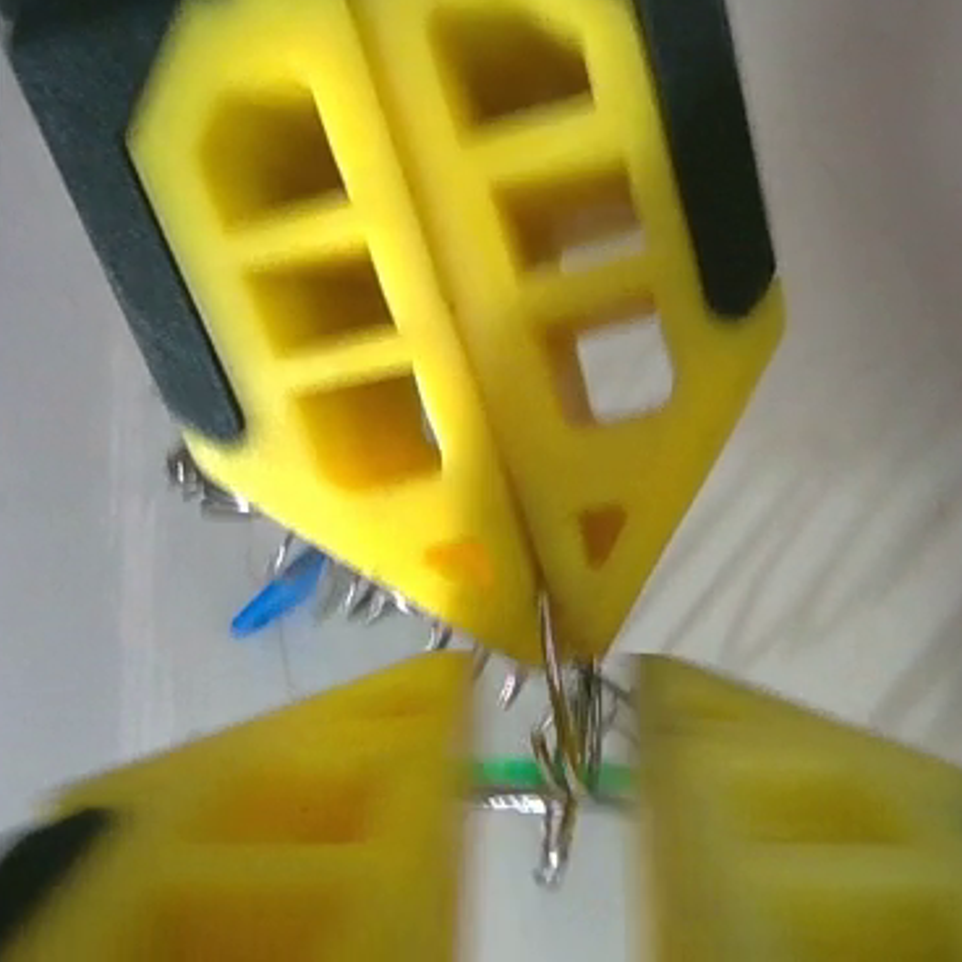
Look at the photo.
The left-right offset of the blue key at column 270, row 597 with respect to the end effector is 7.2 centimeters left.
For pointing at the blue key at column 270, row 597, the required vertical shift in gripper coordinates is down.
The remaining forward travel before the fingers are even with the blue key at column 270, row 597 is 13.5 centimeters.
